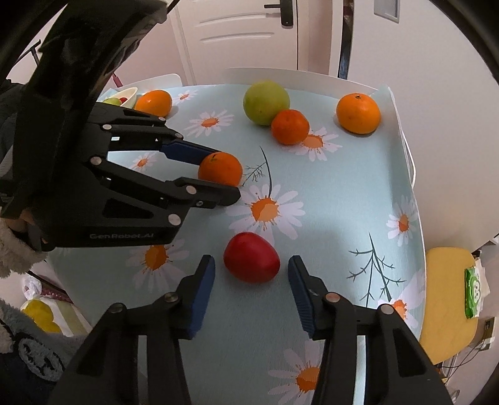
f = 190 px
### Is the breadth of the larger red fruit at pixel (250, 258) smaller than 0.65 in? (yes/no)
no

### What's the z-distance of the larger red fruit at pixel (250, 258) from the camera? Tell me briefly.
Somewhere near 4 in.

